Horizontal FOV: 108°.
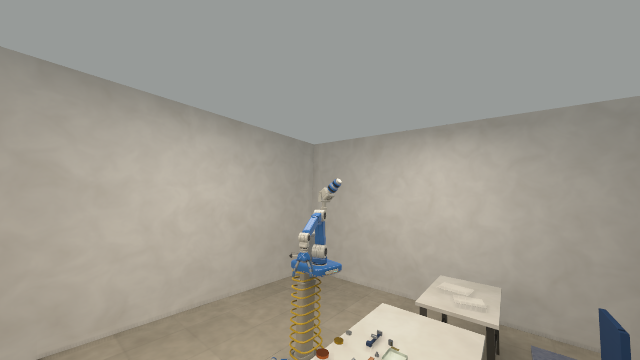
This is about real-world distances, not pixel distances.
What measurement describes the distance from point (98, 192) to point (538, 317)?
567.6 centimetres

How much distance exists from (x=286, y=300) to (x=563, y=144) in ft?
14.856

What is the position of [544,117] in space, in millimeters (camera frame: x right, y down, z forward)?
(3065, -853, 3211)

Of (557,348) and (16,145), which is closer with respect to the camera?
(16,145)

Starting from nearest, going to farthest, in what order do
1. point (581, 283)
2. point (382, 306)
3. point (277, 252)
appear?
point (382, 306), point (581, 283), point (277, 252)

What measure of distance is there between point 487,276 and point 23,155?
571.5 cm

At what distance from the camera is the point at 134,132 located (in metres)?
2.978

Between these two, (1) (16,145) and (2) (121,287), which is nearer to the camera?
(1) (16,145)

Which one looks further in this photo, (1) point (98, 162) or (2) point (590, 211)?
(2) point (590, 211)

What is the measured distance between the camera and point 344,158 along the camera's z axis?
204.01 inches

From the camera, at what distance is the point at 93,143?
8.791ft

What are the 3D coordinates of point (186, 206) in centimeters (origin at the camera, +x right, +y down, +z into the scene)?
(-195.4, 38.8, 344.2)

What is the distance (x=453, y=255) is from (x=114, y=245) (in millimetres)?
4689

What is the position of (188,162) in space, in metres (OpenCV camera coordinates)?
(-1.944, -0.259, 3.476)

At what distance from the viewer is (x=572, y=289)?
9.584 feet

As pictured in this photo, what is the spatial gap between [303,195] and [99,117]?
3632 mm

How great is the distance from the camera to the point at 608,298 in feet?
8.989

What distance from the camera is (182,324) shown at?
3.043 meters

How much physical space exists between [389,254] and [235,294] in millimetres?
2822

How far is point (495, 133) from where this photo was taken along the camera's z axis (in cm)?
353.5

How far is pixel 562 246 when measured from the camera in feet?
9.859

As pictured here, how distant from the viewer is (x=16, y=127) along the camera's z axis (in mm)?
2260

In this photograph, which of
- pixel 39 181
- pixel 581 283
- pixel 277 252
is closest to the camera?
pixel 39 181
